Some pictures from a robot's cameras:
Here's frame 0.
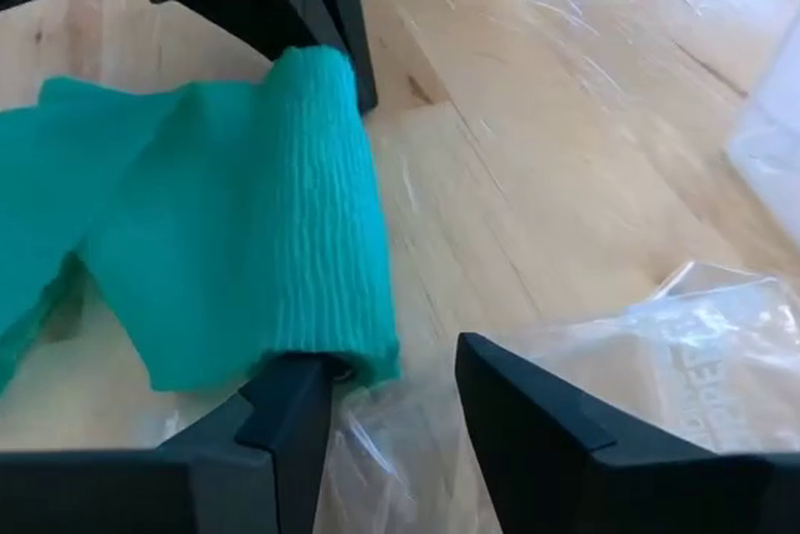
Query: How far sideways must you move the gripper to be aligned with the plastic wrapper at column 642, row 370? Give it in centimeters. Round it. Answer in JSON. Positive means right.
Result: {"right_cm": 6}
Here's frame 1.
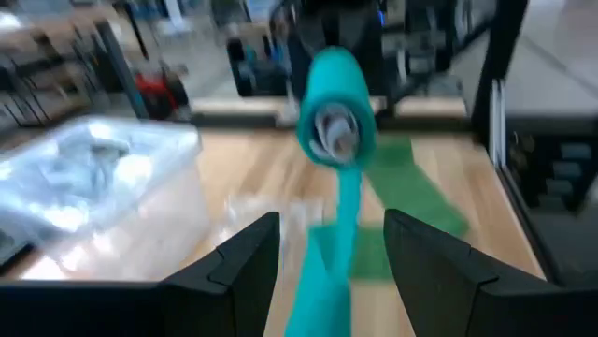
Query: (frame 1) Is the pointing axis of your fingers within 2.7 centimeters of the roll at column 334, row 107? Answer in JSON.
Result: {"value": false}
